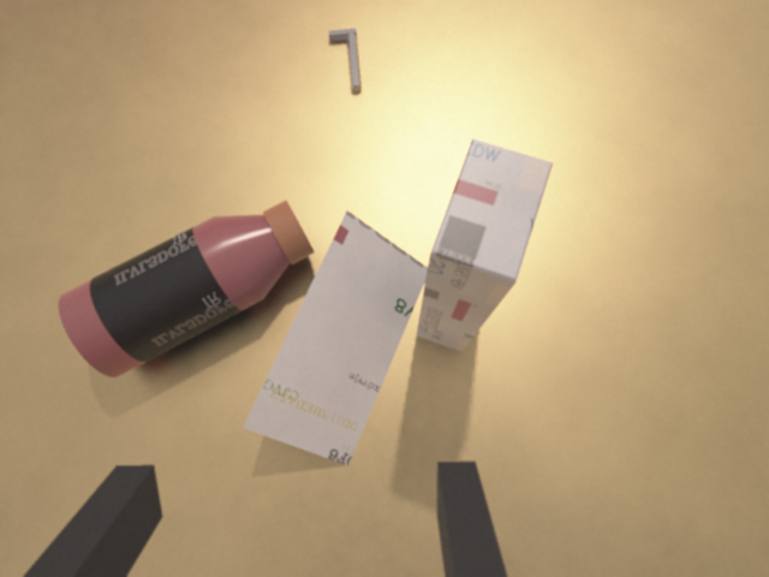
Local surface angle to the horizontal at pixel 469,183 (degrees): 0
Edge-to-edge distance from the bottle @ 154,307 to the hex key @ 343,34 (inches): 3.5
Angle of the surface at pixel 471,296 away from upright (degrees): 0
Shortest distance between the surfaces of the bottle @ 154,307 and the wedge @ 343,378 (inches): 0.4
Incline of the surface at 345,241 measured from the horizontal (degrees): 41
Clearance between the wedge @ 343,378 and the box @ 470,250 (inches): 0.2
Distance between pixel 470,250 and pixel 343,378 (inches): 4.9
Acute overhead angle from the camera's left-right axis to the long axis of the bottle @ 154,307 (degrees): 29
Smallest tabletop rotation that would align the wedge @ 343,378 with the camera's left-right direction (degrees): 67
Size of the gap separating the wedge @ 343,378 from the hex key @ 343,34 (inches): 3.7
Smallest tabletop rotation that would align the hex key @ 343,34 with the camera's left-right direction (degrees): 85
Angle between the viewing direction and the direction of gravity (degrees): 16
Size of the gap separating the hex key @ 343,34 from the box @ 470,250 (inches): 4.7
